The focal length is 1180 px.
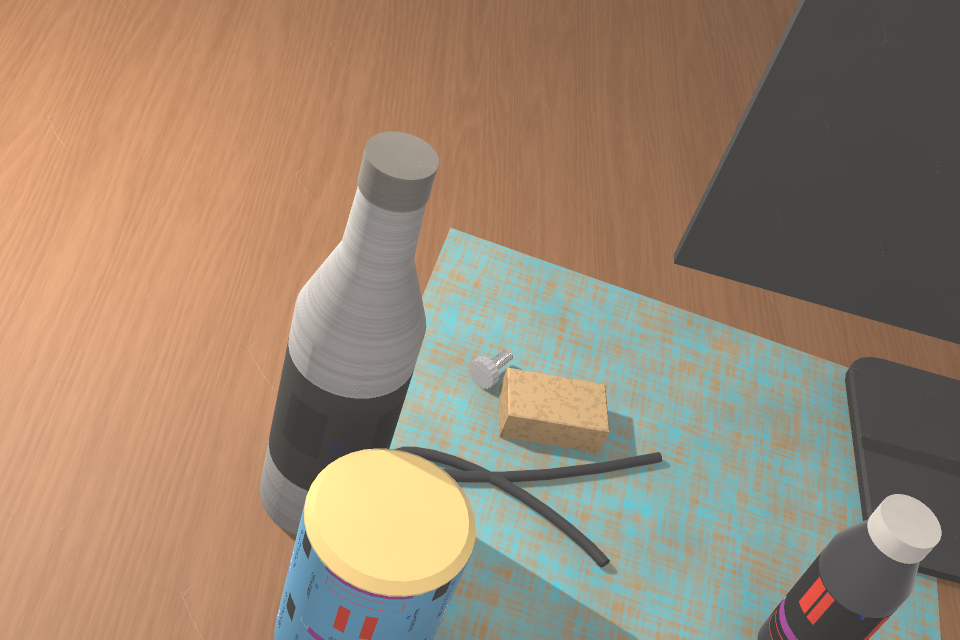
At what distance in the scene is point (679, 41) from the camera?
1061 millimetres

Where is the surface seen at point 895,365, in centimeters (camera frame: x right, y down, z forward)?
(28.4, 3.1, 80.5)

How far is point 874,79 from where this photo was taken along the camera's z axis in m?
0.566

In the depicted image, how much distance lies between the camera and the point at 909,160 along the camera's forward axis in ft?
1.951

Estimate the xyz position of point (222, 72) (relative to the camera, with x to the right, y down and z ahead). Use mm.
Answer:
(-188, -181, 863)

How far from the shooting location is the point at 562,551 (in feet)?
2.105

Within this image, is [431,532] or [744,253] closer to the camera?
[431,532]

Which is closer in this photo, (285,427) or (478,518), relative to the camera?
(285,427)

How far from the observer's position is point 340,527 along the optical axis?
1.595 feet

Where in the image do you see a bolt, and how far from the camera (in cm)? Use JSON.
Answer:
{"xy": [488, 369], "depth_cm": 69.7}

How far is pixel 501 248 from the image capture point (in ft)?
2.636

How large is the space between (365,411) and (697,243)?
22.1cm

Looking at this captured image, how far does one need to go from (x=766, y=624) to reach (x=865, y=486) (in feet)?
0.453

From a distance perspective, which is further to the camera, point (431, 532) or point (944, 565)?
point (944, 565)

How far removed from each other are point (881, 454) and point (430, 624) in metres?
0.361

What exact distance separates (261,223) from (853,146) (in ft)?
1.217

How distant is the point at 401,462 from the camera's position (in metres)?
0.517

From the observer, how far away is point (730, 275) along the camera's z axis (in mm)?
661
